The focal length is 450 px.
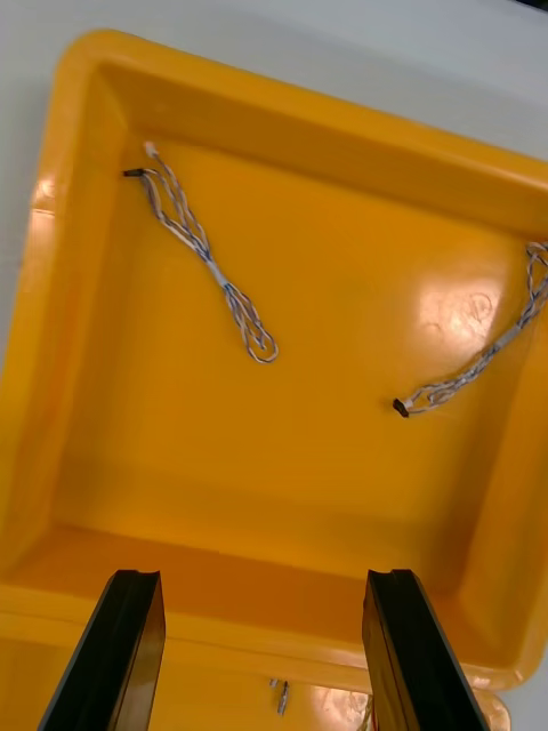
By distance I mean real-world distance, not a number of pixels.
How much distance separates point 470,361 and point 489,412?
0.041 meters

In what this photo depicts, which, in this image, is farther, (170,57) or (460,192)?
(460,192)

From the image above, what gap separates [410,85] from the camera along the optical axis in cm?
29.4

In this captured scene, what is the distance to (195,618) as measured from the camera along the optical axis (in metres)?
0.253

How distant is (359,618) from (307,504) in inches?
3.05

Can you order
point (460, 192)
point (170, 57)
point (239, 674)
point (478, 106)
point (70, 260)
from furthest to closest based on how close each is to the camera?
point (239, 674)
point (478, 106)
point (460, 192)
point (70, 260)
point (170, 57)

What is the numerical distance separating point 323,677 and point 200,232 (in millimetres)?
281

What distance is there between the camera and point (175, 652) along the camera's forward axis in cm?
25.4

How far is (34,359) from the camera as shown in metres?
0.232

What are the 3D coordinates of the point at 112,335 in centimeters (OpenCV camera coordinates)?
(-9.9, -1.9, 29.3)

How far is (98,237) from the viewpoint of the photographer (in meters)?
0.276

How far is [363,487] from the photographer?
320 millimetres

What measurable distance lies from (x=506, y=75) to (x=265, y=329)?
0.771 feet

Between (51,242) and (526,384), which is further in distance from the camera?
(526,384)

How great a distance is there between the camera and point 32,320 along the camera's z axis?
22.8 cm

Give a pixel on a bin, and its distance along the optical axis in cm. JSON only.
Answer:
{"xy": [285, 480], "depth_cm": 31.4}

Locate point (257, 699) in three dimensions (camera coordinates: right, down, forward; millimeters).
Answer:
(-5, 249, 331)

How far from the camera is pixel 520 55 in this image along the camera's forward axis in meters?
0.298
